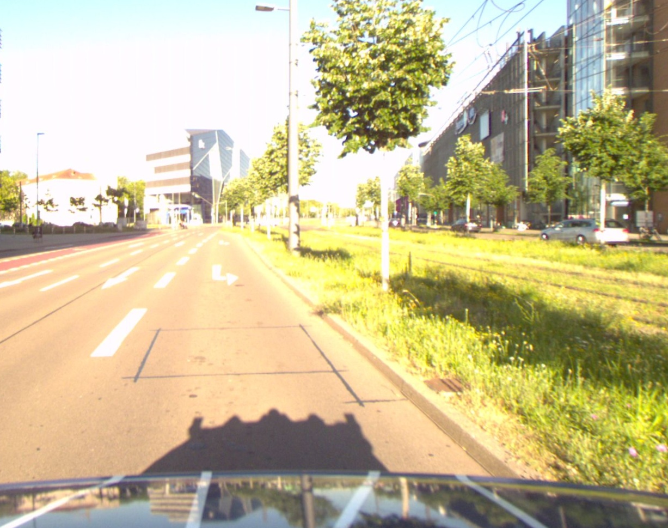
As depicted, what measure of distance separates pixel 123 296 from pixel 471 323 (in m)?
6.84

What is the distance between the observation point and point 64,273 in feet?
48.3

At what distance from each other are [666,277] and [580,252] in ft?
25.6

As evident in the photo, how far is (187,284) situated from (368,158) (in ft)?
18.5

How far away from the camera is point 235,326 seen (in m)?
7.60

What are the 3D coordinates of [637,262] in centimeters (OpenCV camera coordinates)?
(931, -15, 1927)

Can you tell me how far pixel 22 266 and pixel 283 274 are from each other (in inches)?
435

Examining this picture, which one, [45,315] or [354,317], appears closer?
[354,317]

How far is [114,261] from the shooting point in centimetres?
1903

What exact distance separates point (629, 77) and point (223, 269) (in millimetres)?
53240

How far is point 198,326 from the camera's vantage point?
751 cm

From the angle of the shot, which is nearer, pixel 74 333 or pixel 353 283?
pixel 74 333

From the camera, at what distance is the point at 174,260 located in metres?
18.8

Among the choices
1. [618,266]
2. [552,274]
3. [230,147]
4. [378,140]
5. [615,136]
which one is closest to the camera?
[378,140]

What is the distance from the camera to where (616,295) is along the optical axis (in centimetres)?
1312

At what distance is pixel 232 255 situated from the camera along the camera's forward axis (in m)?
21.5

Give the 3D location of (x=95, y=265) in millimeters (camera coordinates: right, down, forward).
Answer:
(-9033, 126, 17119)

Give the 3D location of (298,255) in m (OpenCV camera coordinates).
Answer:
(-1.36, -0.27, 16.59)

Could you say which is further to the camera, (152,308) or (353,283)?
(353,283)

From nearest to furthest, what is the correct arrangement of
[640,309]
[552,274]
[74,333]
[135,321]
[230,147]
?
[74,333], [135,321], [640,309], [552,274], [230,147]

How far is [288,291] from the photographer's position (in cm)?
1105

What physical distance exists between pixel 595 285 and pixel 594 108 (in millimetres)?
11557

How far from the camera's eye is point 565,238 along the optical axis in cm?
3015
